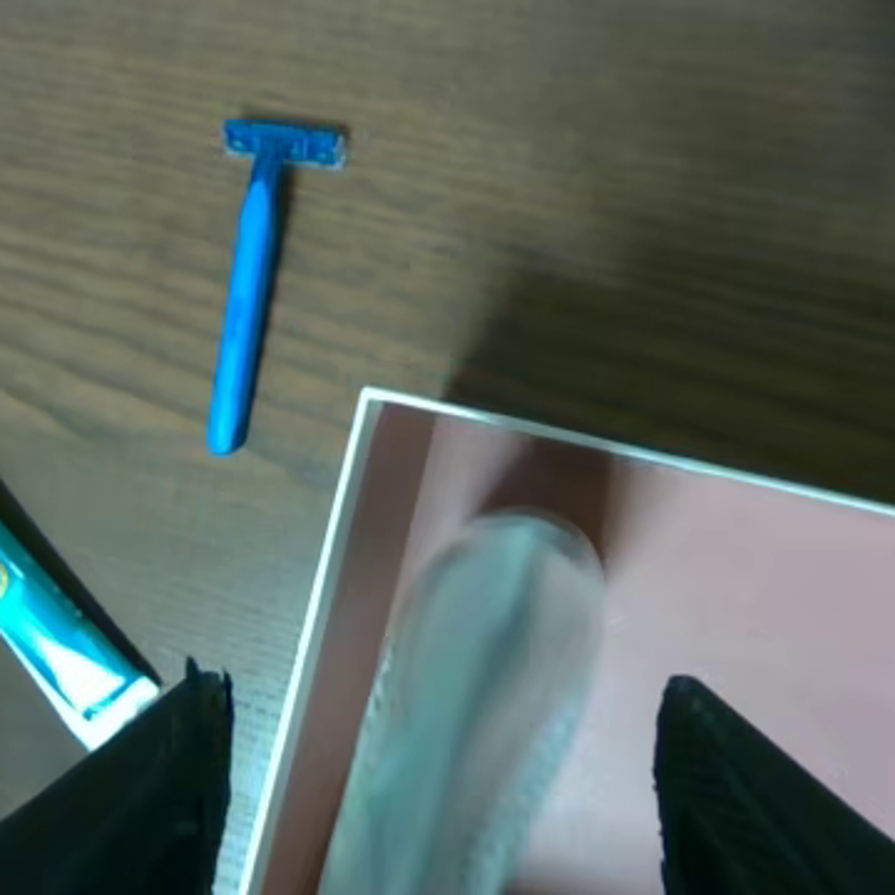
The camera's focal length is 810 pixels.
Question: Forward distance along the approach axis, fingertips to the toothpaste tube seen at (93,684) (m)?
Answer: 0.14m ahead.

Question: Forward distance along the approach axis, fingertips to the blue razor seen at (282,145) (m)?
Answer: 0.21m ahead.

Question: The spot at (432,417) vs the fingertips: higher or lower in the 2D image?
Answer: In the 2D image, the spot at (432,417) appears higher than the fingertips.

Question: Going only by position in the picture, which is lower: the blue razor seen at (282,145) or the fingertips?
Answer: In the picture, the fingertips appear lower than the blue razor seen at (282,145).

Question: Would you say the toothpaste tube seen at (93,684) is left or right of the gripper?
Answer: Left, judging by the image.

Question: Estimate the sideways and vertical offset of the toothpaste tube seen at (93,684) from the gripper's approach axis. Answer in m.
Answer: You'd move 0.12m to the left and 0.12m down.

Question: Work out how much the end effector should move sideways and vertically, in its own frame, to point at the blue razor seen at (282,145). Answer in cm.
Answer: Shift 5cm to the left and 5cm up.

